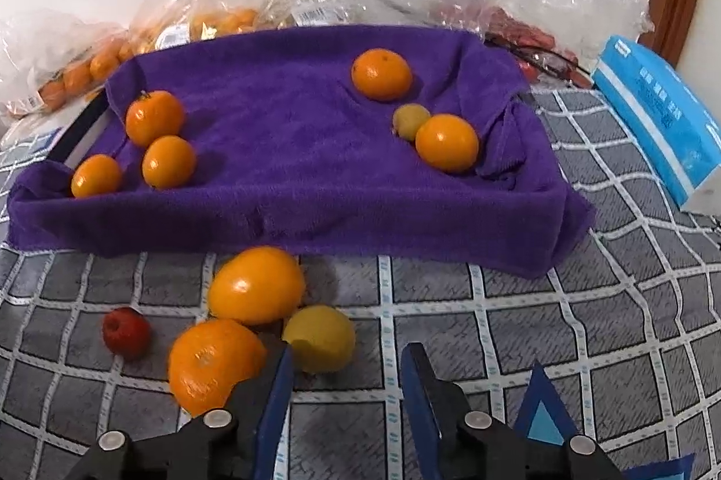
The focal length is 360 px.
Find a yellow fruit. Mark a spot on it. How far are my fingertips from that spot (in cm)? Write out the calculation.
Where the fingertips would meet: at (349, 360), depth ≈ 12.9 cm
Yellow fruit: at (320, 337), depth ≈ 12.9 cm
Forward = object depth - fingertip depth = 12.9 - 12.9 = 0.0 cm
Right of the fingertips ≈ -1.1 cm
Down from the fingertips ≈ -0.9 cm
Straight-line distance = √(forward² + right² + down²) = √(0.0² + (-1.1)² + (-0.9)²) = 1.4 cm
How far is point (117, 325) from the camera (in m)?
0.133
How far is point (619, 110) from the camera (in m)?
0.215
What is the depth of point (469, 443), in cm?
7.1
